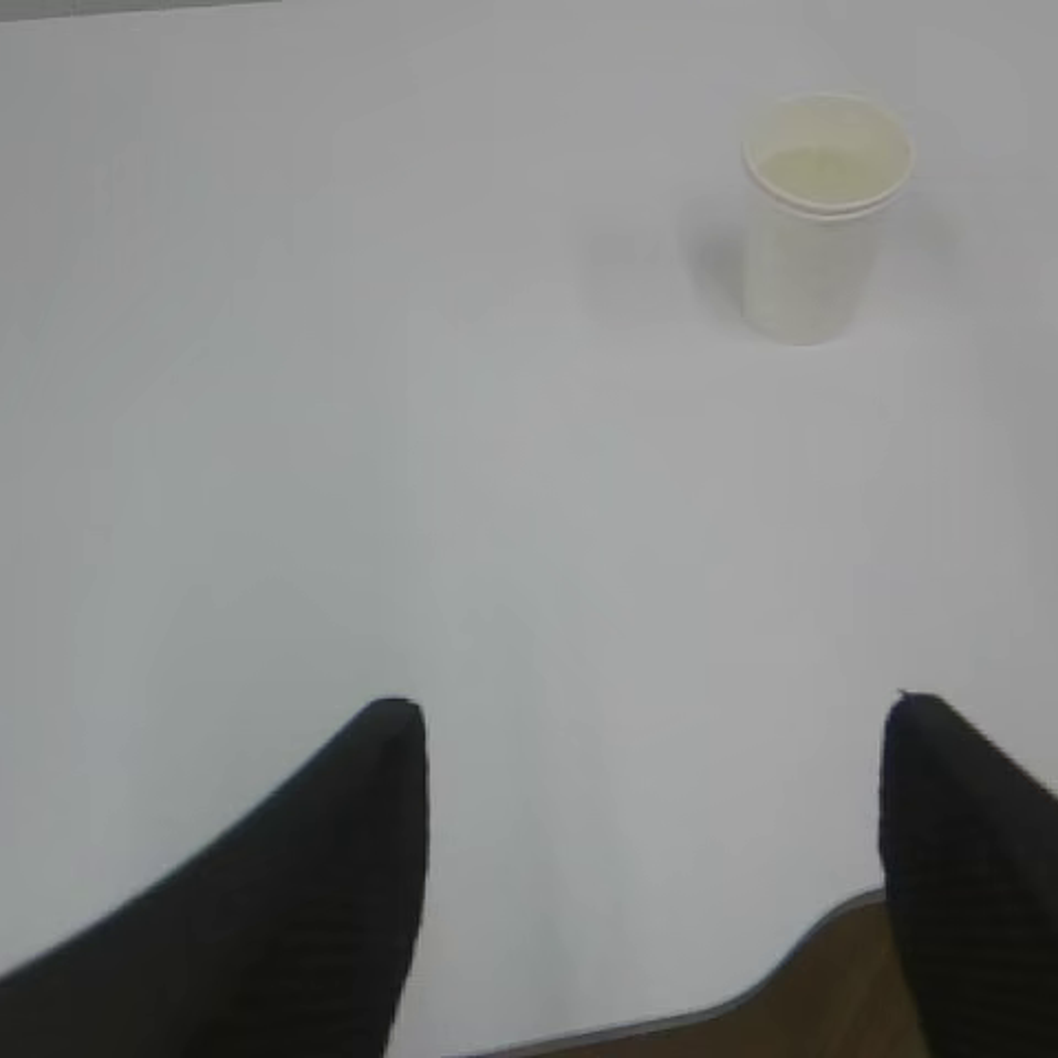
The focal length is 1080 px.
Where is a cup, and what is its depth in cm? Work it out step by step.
Position in the image: (827, 159)
Edge pixels: (828, 95), (828, 338)
Apparent size = 338 - 95 = 243 px
Real size ≈ 10.2 cm
Distance from the camera = focal length * real size / apparent size = 1080 * 10.2 / 243 = 45.3 cm
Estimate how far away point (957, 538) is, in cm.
43.2
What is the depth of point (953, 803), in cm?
10.3
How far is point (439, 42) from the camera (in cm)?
63.1
